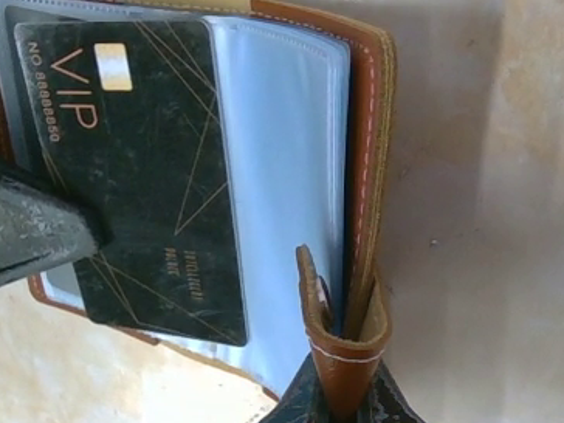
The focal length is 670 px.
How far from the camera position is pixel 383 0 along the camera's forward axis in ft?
0.458

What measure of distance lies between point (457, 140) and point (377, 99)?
2.0 cm

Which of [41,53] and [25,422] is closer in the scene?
[41,53]

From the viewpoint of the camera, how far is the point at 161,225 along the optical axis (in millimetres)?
182

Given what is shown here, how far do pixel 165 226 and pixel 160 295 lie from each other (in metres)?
0.022

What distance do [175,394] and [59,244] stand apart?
6.4 cm

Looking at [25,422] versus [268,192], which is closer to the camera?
[268,192]

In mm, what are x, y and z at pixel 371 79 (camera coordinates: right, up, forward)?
(18, 25, 132)

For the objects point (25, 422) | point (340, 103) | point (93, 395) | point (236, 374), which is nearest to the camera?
point (340, 103)

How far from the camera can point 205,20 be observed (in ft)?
0.501

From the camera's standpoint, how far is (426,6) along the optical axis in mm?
134

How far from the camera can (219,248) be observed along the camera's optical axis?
17.5 centimetres

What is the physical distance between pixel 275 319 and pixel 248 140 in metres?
0.046

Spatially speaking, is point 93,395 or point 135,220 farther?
point 93,395

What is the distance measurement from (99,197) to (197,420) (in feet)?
0.264

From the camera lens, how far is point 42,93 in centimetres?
18.8

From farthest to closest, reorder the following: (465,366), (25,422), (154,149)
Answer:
(25,422) → (154,149) → (465,366)

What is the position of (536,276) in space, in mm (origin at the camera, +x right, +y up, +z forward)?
(54, -14, 135)

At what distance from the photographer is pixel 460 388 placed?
0.507ft

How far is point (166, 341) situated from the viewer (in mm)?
215

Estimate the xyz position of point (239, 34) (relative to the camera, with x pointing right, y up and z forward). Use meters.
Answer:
(-0.008, 0.037, 0.148)

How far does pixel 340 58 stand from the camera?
129mm

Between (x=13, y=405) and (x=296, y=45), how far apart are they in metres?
0.222
